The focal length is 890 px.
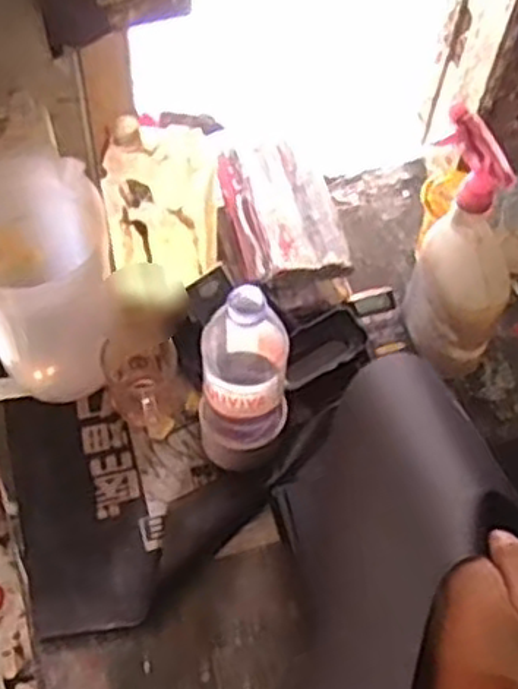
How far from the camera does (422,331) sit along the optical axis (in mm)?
870

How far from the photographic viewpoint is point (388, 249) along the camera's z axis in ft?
3.204

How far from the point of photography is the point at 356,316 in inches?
35.38

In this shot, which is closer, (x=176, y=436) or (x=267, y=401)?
(x=267, y=401)

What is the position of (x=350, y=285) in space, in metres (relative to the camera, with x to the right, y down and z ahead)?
(0.095, -0.059, 0.932)

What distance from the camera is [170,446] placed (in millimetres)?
846

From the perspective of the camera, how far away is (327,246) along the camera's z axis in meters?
0.907

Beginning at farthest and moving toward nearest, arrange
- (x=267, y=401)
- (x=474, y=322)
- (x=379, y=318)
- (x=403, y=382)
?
(x=379, y=318) → (x=474, y=322) → (x=267, y=401) → (x=403, y=382)

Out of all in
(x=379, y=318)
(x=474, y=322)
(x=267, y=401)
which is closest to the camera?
(x=267, y=401)

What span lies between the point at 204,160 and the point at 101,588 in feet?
1.258

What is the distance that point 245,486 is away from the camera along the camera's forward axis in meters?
0.814

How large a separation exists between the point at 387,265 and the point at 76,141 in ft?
1.126

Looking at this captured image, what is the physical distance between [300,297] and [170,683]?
1.310 ft

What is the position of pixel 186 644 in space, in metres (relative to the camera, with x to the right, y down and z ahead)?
(-0.064, 0.263, 0.754)

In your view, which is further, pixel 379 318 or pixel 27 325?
pixel 379 318

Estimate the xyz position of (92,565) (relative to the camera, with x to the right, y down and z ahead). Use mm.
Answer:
(-150, 199, 784)

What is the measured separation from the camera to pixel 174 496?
2.685 ft

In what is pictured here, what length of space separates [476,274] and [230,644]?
39.0 centimetres

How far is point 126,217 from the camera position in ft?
2.638

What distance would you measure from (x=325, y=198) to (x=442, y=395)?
0.395 m

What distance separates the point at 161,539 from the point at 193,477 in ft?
0.221

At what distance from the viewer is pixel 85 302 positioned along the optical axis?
0.774m

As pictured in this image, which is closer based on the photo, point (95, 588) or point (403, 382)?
point (403, 382)
